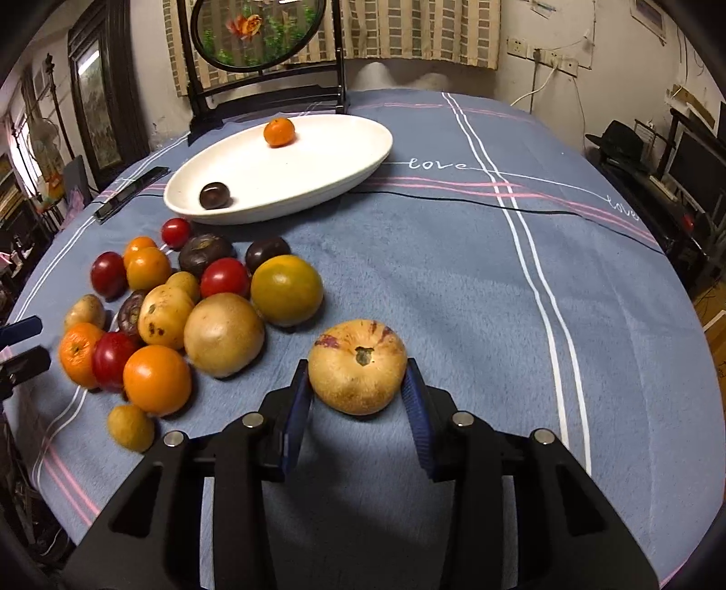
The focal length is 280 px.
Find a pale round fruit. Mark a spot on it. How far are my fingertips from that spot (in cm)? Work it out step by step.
Where the fingertips would meet: pixel (362, 373), depth ≈ 12.9 cm
Pale round fruit: pixel (357, 366), depth ≈ 10.1 cm
Ahead = object depth − fingertip depth = 10.1 − 12.9 = -2.8 cm
Right of the fingertips ≈ -0.2 cm
Down from the fingertips ≈ -1.0 cm
Distance = √(ahead² + right² + down²) = √((-2.8)² + (-0.2)² + (-1.0)²) = 3.0 cm
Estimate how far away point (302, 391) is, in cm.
9.4
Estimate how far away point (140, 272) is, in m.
0.157
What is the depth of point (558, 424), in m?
0.099
